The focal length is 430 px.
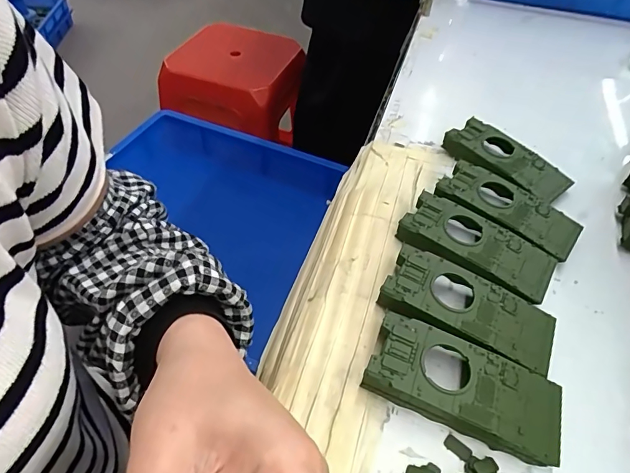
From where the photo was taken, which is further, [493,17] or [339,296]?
[493,17]

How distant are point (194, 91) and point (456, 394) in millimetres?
906

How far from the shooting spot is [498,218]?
1.058 ft

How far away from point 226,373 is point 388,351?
9.6 cm

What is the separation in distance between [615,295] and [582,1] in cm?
53.6

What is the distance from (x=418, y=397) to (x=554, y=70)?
0.752 meters

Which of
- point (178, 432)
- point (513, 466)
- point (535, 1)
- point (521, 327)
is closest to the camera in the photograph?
point (178, 432)

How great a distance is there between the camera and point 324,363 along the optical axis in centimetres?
24.9

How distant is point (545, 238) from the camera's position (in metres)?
0.312

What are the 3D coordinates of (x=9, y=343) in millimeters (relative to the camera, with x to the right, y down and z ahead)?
(-128, 45, 181)

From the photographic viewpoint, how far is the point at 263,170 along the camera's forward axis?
0.756 meters

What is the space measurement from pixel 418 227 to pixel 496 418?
13.2cm

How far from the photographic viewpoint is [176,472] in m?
0.152

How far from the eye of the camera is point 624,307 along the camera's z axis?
0.963ft

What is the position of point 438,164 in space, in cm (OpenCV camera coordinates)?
(11.0, -6.4, 38.6)

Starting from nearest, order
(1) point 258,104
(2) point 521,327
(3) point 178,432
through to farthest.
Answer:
1. (3) point 178,432
2. (2) point 521,327
3. (1) point 258,104

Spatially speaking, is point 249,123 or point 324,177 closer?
point 324,177

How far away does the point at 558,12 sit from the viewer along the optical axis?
0.625 m

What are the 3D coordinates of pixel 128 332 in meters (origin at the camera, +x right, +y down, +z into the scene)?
(-0.096, 0.049, 0.222)

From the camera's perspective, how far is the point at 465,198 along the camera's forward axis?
0.334 meters

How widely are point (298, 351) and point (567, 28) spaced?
0.672 meters

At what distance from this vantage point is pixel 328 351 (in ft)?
0.831

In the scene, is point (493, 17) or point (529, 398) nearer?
point (529, 398)
